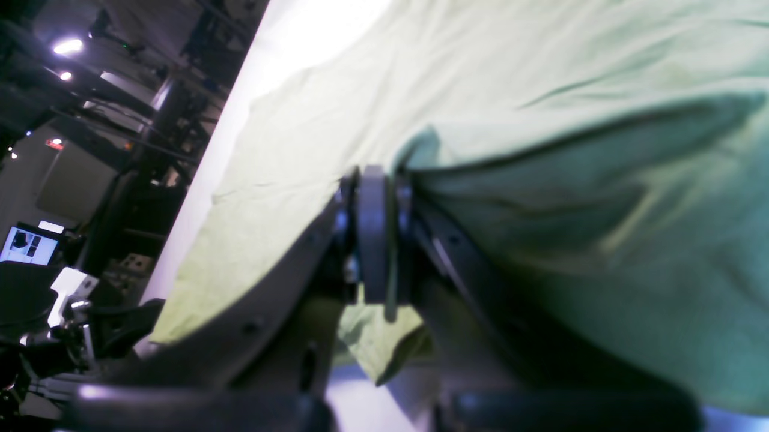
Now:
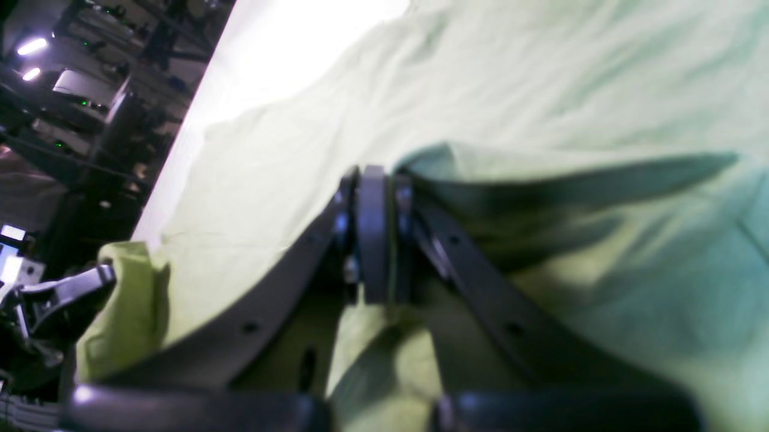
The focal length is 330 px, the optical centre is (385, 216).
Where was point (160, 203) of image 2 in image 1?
[208, 172]
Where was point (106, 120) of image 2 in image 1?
[155, 105]
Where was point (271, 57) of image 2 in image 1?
[313, 28]
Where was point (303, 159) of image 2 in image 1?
[350, 105]
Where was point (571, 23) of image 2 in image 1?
out of view
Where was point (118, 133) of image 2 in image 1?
[165, 117]
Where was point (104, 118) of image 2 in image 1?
[153, 104]
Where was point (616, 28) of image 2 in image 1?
out of view
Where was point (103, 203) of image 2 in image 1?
[154, 181]
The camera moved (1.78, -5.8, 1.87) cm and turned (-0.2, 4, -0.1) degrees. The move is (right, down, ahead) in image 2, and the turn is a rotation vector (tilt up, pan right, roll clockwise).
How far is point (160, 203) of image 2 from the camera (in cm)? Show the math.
Same point in image 1: (208, 172)
Lens distortion: small
Corrected for the turn = (208, 172) rotated by (0.2, -4, 0.1) degrees = (177, 169)
Parallax in y = 169 − 203 = -34 px
Pixels from centre = 169 − 216 = -47 px
Depth = (focal length × move down − pixels from centre × move ahead) / parallax = (330 × (-5.8) − (-47) × 1.87) / (-34) = (-1914 − (-87.89)) / (-34) = -1826.11 / (-34) = 53.7 cm
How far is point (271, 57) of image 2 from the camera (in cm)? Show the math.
Same point in image 1: (313, 28)
Lens distortion: small
Corrected for the turn = (313, 28) rotated by (0.2, -4, 0.1) degrees = (289, 23)
Parallax in y = 23 − 57 = -34 px
Pixels from centre = 23 − 216 = -193 px
Depth = (focal length × move down − pixels from centre × move ahead) / parallax = (330 × (-5.8) − (-193) × 1.87) / (-34) = (-1914 − (-360.91)) / (-34) = -1553.09 / (-34) = 45.7 cm
